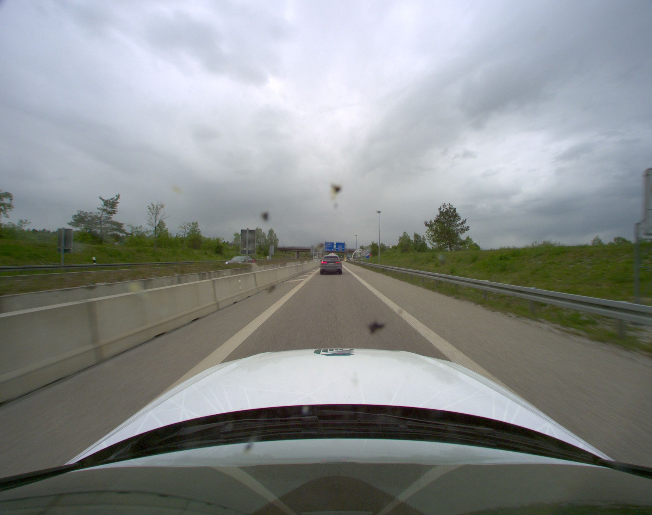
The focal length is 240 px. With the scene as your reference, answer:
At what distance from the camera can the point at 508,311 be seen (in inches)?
261

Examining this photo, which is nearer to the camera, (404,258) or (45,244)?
(45,244)

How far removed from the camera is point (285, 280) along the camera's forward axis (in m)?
15.8

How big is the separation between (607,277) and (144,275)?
1713 centimetres

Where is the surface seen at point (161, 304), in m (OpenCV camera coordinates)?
(-3.45, 0.97, 4.97)

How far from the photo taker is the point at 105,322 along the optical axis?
3.75 metres

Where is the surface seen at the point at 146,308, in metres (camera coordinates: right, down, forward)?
(-3.45, 0.97, 4.58)

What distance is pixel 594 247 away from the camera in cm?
1270

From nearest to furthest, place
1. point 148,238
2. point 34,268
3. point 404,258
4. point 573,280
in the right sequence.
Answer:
point 573,280 → point 34,268 → point 404,258 → point 148,238

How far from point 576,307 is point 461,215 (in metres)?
34.9

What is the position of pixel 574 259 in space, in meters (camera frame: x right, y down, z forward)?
(12.26, 0.18, 12.23)

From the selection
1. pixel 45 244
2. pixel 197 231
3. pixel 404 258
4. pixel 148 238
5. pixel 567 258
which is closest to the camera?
pixel 567 258

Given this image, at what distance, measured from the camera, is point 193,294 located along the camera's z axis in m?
6.06

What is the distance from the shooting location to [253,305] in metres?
7.90

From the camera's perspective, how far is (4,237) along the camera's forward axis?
23482mm

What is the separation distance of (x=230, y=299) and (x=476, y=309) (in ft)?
24.4

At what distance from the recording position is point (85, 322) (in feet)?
11.3

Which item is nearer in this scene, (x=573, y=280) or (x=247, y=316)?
(x=247, y=316)

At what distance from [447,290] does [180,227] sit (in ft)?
158

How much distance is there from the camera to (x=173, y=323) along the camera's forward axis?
5159 mm

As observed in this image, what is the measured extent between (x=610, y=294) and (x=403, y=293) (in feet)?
21.8

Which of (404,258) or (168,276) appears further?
(404,258)

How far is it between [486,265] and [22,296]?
67.3 ft
